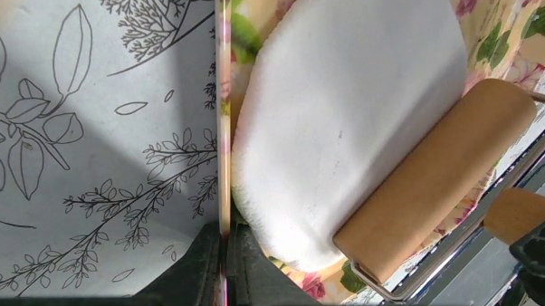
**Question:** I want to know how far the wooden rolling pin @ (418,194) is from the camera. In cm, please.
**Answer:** 17.3 centimeters

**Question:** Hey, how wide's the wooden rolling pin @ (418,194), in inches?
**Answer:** 1.2 inches

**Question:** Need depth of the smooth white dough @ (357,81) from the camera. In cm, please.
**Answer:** 13.7 centimeters

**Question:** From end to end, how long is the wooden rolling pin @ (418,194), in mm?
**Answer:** 108 millimeters

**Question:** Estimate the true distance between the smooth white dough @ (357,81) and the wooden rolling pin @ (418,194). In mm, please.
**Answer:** 68 millimeters

